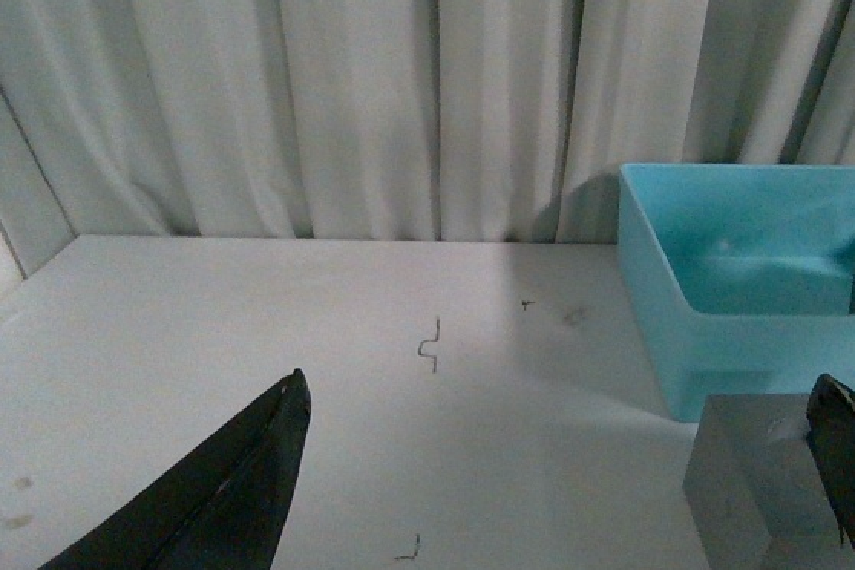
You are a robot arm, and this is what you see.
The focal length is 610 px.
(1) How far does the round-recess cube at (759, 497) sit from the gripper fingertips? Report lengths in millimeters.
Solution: 235
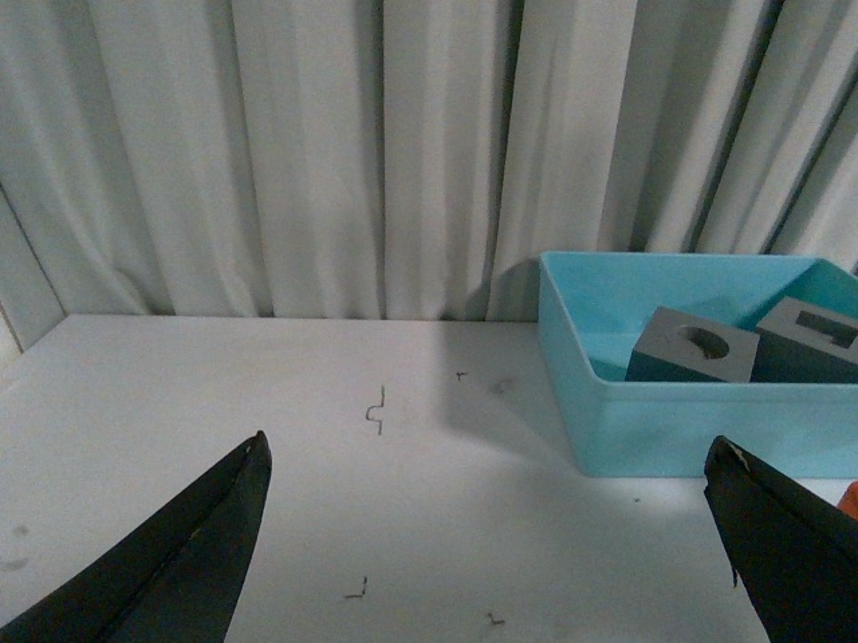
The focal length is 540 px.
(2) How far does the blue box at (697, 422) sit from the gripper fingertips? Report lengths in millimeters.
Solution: 349
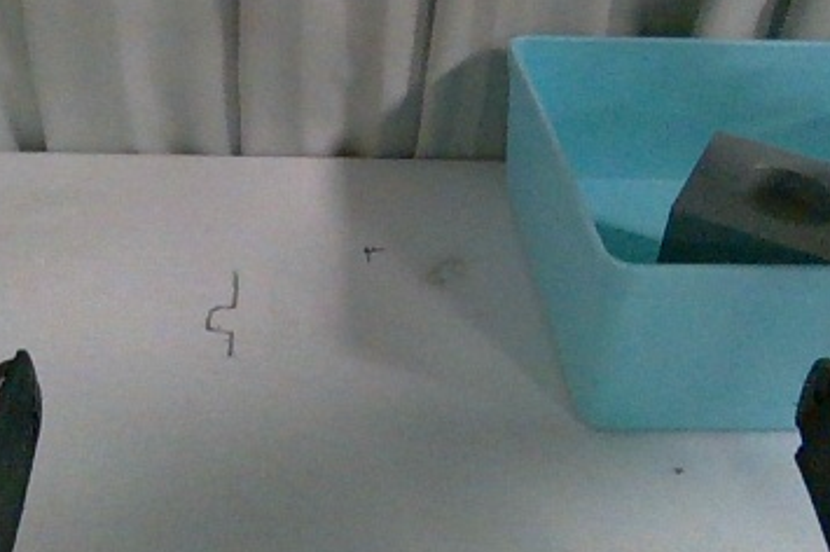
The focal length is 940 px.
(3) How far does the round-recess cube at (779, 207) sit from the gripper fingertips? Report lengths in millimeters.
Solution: 417
